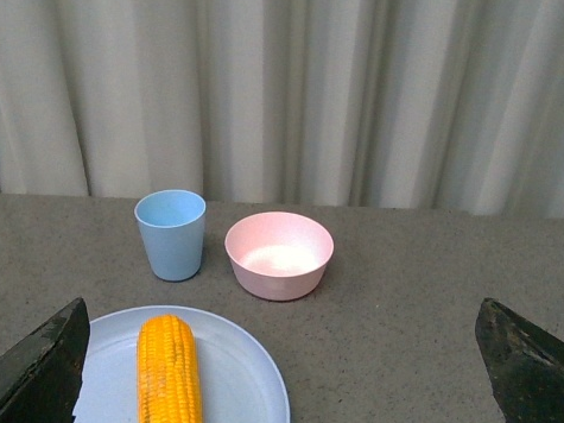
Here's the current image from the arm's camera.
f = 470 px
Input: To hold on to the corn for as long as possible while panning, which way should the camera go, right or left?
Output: left
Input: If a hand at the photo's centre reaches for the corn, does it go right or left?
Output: left
